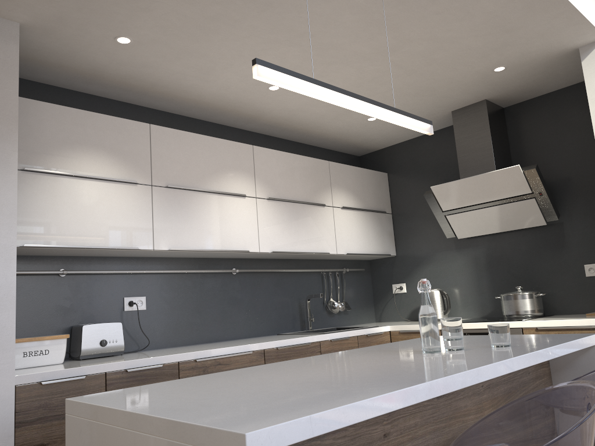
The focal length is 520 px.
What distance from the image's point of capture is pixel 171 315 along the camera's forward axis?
11.3 feet

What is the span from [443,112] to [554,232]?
1.24 m

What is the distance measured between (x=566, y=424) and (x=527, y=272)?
264cm

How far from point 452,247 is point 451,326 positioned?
8.65 feet

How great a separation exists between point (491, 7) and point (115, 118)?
7.15 ft

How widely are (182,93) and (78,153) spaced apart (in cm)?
86

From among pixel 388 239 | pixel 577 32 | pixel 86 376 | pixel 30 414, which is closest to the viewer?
pixel 30 414

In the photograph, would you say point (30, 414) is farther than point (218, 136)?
No

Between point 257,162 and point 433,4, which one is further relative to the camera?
point 257,162

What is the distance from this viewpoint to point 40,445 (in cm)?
224

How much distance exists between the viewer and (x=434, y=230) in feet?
14.8

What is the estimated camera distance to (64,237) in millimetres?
2741

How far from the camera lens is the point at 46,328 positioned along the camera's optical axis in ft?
9.50

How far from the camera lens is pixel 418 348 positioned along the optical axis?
208cm

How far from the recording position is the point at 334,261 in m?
4.66

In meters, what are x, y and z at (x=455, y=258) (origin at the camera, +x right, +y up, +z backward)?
(1.34, -0.30, -4.36)

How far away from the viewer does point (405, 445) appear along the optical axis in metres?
1.45

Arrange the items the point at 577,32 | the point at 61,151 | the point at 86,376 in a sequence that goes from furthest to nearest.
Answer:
the point at 577,32, the point at 61,151, the point at 86,376

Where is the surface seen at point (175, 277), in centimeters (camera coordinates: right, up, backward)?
(-83, -37, -352)

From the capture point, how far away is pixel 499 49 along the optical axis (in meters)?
3.13

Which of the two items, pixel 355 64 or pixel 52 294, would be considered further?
pixel 355 64

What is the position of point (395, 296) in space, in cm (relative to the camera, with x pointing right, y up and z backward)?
(91, -68, -478)

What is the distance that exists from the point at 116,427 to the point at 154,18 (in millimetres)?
2018
